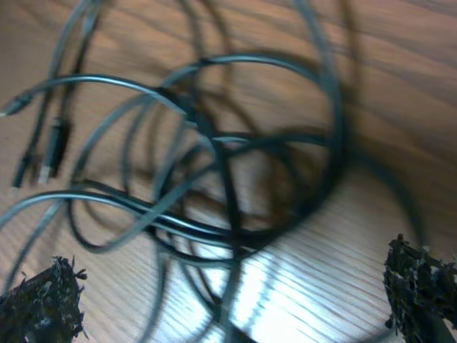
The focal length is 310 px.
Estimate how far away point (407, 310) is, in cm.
8.4
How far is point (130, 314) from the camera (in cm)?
18.3
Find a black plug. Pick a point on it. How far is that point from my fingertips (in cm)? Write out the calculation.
Where the fingertips would meet: at (221, 283), depth ≈ 9.5 cm
Black plug: at (60, 128), depth ≈ 21.1 cm
Forward = object depth - fingertip depth = 21.1 - 9.5 = 11.6 cm
Right of the fingertips ≈ -11.1 cm
Down from the fingertips ≈ -6.4 cm
Straight-line distance = sqrt(forward^2 + right^2 + down^2) = sqrt(11.6^2 + (-11.1)^2 + (-6.4)^2) = 17.3 cm
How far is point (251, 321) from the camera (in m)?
0.152
